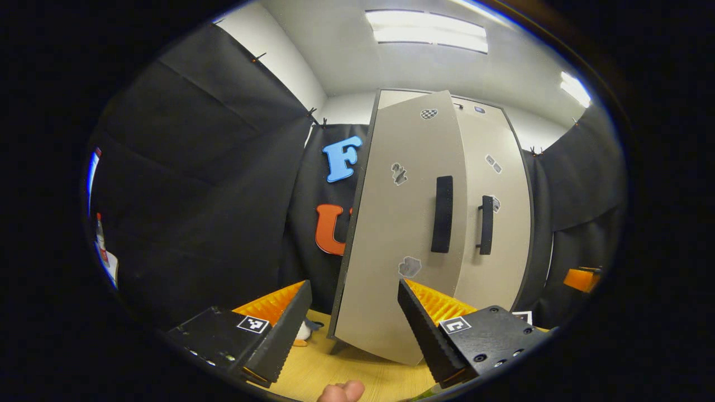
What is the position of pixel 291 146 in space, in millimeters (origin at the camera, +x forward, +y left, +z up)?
(911, 368, 366)

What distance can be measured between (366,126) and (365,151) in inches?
29.31

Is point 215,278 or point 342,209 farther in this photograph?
point 342,209

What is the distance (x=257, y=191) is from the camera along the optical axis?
720mm

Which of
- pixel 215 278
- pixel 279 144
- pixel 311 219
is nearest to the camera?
pixel 215 278

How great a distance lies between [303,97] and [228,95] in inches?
44.29

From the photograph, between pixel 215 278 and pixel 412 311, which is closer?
pixel 412 311

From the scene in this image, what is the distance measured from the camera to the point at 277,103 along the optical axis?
0.726 metres

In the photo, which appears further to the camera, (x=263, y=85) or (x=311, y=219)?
(x=311, y=219)

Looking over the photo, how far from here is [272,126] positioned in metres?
0.746

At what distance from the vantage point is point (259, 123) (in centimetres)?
66.4

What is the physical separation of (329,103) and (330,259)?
1.863 metres

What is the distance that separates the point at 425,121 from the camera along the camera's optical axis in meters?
0.394

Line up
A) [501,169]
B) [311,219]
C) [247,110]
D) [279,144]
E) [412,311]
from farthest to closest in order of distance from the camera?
[311,219] → [279,144] → [247,110] → [501,169] → [412,311]

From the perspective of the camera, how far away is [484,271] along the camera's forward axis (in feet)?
1.029

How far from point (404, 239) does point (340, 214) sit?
63.4 centimetres

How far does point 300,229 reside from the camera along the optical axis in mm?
929

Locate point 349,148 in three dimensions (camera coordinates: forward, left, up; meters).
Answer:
(1.043, 0.044, 0.382)

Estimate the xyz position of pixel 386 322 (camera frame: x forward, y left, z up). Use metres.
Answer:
(0.313, -0.067, -0.304)

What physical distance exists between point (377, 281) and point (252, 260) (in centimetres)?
63.6

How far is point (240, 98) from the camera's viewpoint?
502 millimetres

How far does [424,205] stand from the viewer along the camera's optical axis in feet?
1.151

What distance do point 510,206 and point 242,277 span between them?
1.025 metres
